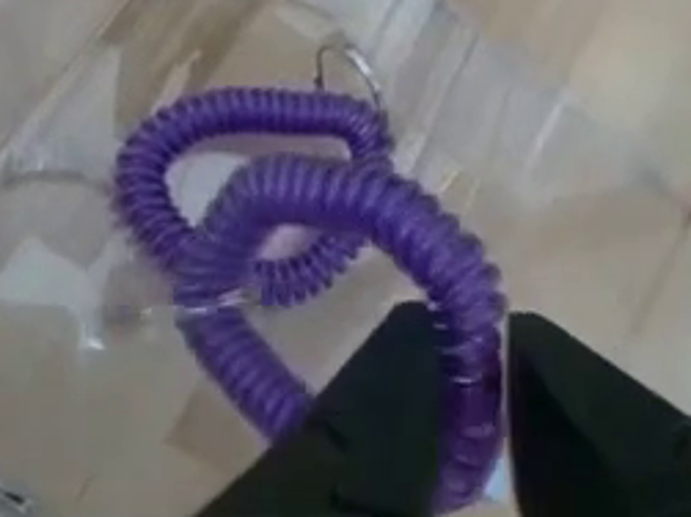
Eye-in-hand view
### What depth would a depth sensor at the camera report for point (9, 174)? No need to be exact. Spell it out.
eighteen centimetres

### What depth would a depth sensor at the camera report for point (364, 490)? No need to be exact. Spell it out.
six centimetres

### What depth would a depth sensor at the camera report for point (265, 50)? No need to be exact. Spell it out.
twenty centimetres

